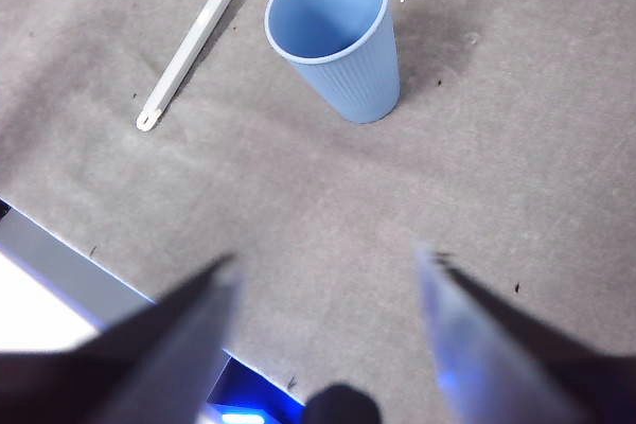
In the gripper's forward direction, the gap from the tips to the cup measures 0.262 meters.
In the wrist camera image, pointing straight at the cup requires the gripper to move up.
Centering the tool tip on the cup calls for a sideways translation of 0.003 meters to the left.
